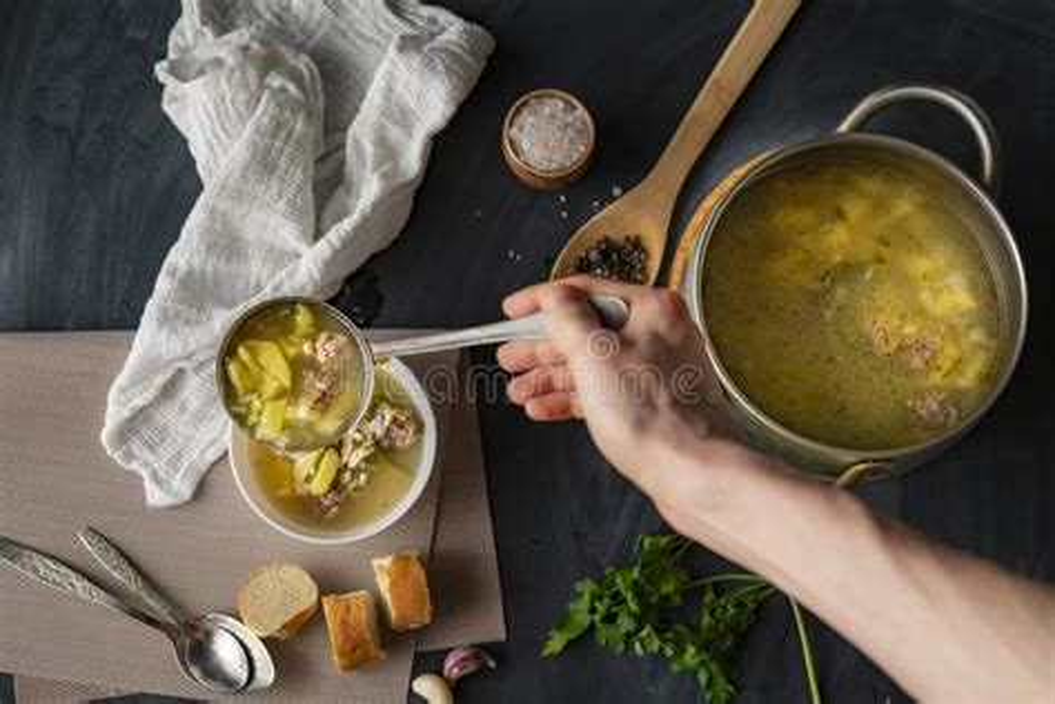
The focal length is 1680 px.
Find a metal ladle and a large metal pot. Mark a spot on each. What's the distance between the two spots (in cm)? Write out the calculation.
Metal ladle: at (395, 348), depth ~ 118.1 cm
Large metal pot: at (953, 197), depth ~ 118.0 cm
Gap in the image plane ~ 40.7 cm
Depth gap = 118.1 - 118.0 = 0.1 cm
Total distance = sqrt(gap in the image plane**2 + depth gap**2) = sqrt(40.7**2 + 0.1**2) = 40.7 cm
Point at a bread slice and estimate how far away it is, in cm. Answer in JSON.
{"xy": [352, 629], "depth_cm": 122.6}
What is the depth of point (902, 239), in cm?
119.5
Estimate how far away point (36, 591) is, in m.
1.268
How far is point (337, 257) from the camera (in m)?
1.250
